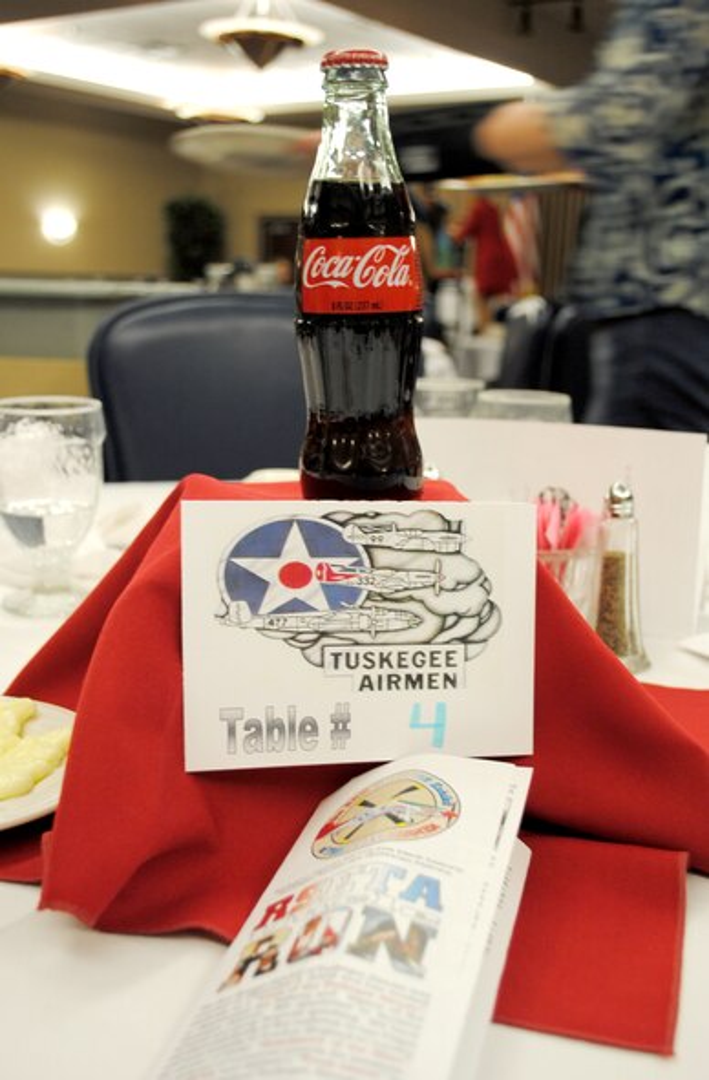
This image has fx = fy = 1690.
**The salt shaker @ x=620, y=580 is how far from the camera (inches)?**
36 in

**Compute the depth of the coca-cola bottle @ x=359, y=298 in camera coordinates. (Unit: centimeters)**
77 cm

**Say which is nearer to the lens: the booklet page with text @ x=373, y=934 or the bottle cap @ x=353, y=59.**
the booklet page with text

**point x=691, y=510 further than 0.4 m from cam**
yes

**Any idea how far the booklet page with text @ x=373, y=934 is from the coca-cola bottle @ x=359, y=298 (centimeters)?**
31 cm

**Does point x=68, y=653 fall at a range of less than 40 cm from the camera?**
no

